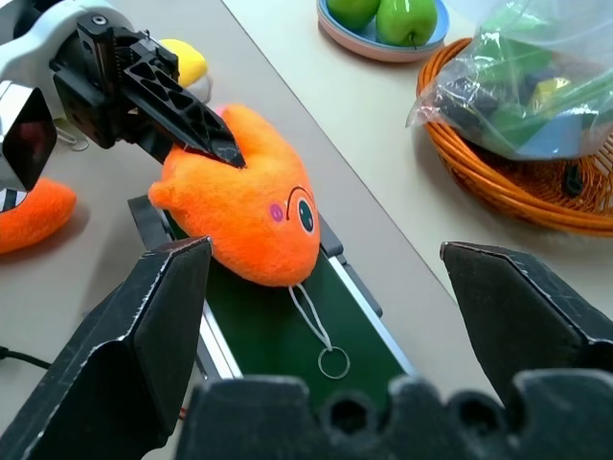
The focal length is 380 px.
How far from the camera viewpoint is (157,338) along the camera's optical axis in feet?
0.21

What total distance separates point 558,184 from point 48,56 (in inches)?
17.12

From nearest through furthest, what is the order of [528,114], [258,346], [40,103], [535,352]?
[535,352], [40,103], [258,346], [528,114]

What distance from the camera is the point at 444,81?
0.34m

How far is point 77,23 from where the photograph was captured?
6.40 inches

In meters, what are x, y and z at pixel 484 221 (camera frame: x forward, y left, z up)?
(0.369, -0.179, 0.006)

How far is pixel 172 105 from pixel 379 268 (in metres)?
0.21

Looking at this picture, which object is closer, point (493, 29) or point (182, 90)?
point (182, 90)

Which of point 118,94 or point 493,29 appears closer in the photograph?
point 118,94

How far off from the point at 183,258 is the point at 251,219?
4.11 inches

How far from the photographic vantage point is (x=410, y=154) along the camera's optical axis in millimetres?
413

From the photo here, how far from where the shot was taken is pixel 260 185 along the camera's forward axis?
0.19m

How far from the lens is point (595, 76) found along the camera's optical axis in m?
0.30

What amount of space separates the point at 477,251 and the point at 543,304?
2.2cm

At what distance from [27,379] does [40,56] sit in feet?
0.62

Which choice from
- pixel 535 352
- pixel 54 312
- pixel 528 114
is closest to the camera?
pixel 535 352

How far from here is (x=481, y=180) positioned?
1.068ft

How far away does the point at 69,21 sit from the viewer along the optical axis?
17.2cm

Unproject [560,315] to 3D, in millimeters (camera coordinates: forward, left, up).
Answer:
(62, -43, -15)

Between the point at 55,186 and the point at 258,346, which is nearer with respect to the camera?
the point at 258,346

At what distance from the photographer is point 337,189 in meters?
0.37

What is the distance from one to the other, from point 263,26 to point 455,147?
1.083 ft

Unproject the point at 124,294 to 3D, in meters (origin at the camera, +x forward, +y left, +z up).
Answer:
(0.065, 0.030, -0.011)
